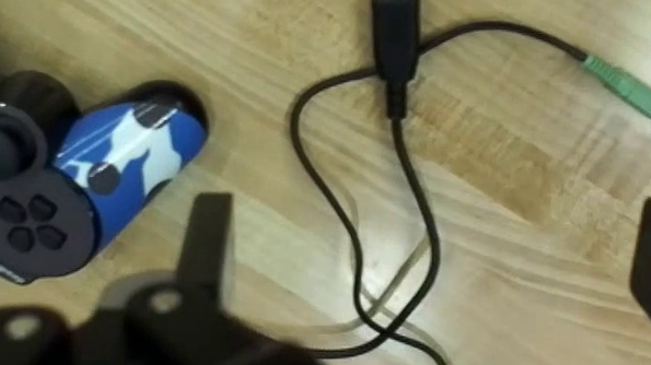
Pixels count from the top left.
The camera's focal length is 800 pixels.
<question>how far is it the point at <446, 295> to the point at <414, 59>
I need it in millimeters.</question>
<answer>approx. 104 millimeters</answer>
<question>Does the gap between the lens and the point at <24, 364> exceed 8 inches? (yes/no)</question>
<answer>no</answer>
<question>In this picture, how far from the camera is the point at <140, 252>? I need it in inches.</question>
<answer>approx. 12.9 inches</answer>
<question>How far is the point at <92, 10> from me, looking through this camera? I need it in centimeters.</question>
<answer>approx. 29.1 centimeters</answer>
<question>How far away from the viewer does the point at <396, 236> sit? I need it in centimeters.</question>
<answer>approx. 32.2 centimeters</answer>
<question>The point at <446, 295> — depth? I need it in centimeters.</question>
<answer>approx. 33.1 centimeters</answer>
